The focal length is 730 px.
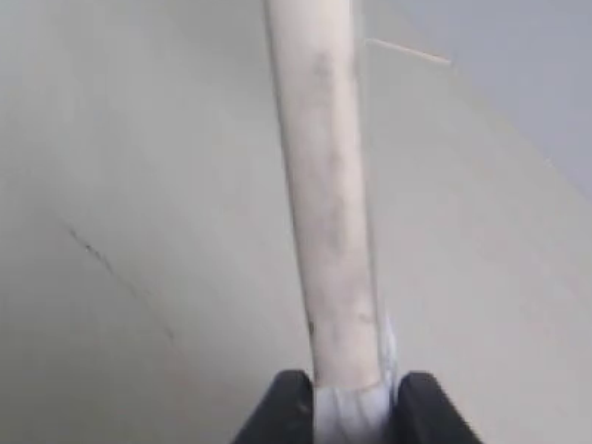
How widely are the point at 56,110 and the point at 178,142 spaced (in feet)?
0.187

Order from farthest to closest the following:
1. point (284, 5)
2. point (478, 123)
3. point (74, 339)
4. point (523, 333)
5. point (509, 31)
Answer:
1. point (509, 31)
2. point (478, 123)
3. point (523, 333)
4. point (74, 339)
5. point (284, 5)

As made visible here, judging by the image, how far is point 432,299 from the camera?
12.99 inches

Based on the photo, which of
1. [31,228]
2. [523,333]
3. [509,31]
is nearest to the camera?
[31,228]

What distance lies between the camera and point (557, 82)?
0.569 metres

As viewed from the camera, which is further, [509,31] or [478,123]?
[509,31]

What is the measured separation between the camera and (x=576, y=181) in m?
0.536

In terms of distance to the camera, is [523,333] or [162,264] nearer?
[162,264]

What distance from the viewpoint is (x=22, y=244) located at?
10.54 inches

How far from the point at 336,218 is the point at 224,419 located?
15.8 centimetres

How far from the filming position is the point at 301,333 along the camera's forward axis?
278 millimetres

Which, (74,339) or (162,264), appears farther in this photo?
(162,264)

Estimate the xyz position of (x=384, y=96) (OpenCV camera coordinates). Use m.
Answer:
(0.066, -0.094, 0.544)

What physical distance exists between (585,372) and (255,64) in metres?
0.298

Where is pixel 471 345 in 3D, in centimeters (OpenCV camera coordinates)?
(7.6, 5.3, 31.0)

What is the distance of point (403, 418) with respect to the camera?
0.333 ft

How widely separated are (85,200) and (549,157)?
0.390 metres

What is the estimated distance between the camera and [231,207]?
13.25 inches

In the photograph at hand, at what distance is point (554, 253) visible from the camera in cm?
41.7

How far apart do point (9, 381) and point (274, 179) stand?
0.184 m

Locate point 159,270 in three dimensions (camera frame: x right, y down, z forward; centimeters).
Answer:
(-5.2, 1.8, 28.1)

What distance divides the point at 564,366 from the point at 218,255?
6.40 inches

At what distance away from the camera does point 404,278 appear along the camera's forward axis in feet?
1.102
